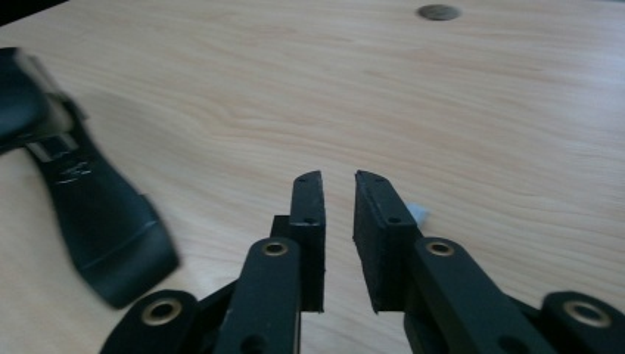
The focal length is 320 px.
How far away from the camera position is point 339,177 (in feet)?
0.697

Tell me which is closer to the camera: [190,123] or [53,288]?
[53,288]

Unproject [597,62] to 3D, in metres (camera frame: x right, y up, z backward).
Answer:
(0.253, 0.101, -0.282)

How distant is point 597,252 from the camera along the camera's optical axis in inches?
6.43

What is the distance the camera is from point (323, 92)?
0.282 m

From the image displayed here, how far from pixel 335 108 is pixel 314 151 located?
0.053 metres

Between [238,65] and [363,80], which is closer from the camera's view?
[363,80]

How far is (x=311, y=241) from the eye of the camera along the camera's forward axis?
0.075 m

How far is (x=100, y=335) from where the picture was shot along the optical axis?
0.508 ft

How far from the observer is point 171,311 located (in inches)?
2.26

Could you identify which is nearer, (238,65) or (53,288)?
(53,288)

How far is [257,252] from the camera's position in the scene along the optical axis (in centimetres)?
6.8

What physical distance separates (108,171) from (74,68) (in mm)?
224

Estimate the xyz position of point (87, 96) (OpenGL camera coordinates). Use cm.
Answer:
(-21.7, 7.8, -30.8)

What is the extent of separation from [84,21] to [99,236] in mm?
421

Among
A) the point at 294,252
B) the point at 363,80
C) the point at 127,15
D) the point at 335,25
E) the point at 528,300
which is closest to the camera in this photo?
the point at 294,252

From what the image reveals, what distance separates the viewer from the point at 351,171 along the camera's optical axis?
21.5 cm

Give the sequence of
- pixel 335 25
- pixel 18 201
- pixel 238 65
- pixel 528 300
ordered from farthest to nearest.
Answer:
pixel 335 25 → pixel 238 65 → pixel 18 201 → pixel 528 300

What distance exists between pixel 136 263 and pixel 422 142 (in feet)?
0.637

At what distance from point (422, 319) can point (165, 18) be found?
492mm

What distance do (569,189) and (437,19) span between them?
25.5 centimetres

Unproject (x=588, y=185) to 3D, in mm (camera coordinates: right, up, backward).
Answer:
(168, -5, -192)

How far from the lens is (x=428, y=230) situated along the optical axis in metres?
0.180
